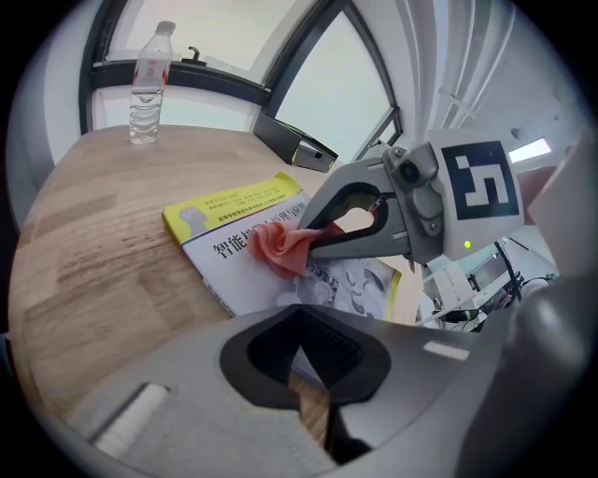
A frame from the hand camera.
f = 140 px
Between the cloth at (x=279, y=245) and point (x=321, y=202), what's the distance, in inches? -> 2 inches
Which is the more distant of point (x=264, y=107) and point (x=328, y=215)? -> point (x=264, y=107)
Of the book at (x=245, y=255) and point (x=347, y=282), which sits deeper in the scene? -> point (x=347, y=282)
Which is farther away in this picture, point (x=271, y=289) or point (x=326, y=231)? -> point (x=326, y=231)
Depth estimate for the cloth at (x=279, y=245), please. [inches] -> 5 inches
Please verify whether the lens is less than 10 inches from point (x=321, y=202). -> yes
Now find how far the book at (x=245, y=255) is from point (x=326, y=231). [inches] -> 3 inches
